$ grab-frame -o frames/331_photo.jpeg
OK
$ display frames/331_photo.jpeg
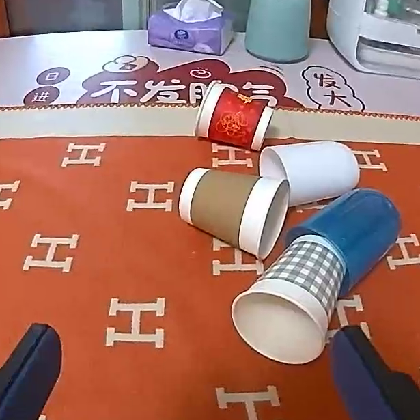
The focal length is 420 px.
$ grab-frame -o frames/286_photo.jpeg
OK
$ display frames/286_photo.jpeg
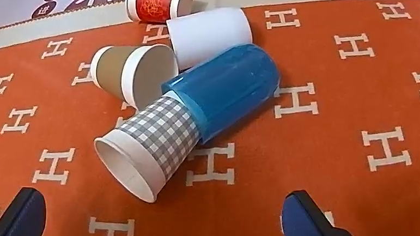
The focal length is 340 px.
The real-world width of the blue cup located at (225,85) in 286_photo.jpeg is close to 0.064 meters.
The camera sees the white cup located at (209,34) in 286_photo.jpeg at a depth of 0.367 meters.
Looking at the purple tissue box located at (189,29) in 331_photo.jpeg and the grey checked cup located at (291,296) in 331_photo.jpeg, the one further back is the purple tissue box.
